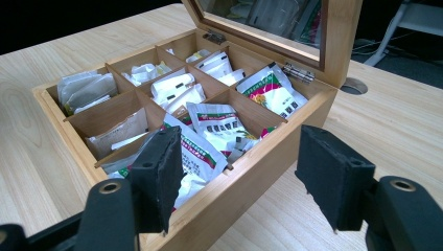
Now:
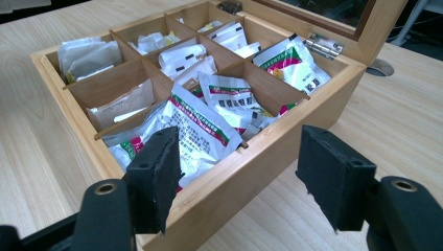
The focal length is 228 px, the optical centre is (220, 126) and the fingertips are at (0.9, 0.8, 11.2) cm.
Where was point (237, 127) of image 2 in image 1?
[224, 150]
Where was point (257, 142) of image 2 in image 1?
[241, 164]
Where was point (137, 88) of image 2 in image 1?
[131, 116]
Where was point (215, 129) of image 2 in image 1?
[204, 153]
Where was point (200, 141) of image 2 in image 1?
[190, 165]
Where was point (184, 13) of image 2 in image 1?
[173, 43]
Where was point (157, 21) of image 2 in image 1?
[148, 52]
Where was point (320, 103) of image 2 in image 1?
[297, 125]
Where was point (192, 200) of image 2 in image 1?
[185, 219]
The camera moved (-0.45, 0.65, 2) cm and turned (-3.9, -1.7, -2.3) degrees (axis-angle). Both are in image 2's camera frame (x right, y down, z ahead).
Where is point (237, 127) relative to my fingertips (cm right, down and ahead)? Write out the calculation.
In image 1: (224, 150)
Lens distortion: small
Corrected for the turn = (224, 150) rotated by (3.9, 1.7, 2.3) degrees = (230, 135)
Disparity in y = 135 - 127 = 8 px, too small to triangulate
Estimated depth ≈ 16.9 cm
Right of the camera = (x - centre x) · depth / focal length = (237 - 220) · 16.9 / 228 = 1.3 cm
Down from the camera = (y - centre y) · depth / focal length = (127 - 126) · 16.9 / 228 = 0.1 cm
Offset = (right, down, depth) - fingertips = (1.3, 0.1, 16.9) - (0.9, 0.8, 11.2) = (0.4, -0.7, 5.7) cm
Between the fingers? no
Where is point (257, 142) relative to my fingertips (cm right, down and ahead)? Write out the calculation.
In image 1: (241, 164)
Lens distortion: small
Corrected for the turn = (241, 164) rotated by (3.9, 1.7, 2.3) degrees = (246, 149)
Disparity in x = 246 - 257 = -11 px
Pixels from centre = 246 - 220 = 26 px
Depth = (focal length · move right - pixels from centre · move ahead) / disparity = (228 · (-0.45) - 26 · 2) / (-11) = (-102.6 - 52) / (-11) = -154.6 / (-11) = 14.1 cm
Right of the camera = (x - centre x) · depth / focal length = (257 - 220) · 14.1 / 228 = 2.3 cm
Down from the camera = (y - centre y) · depth / focal length = (142 - 126) · 14.1 / 228 = 1.0 cm
Offset = (right, down, depth) - fingertips = (2.3, 1.0, 14.1) - (0.9, 0.8, 11.2) = (1.4, 0.2, 2.9) cm
Between the fingers? no
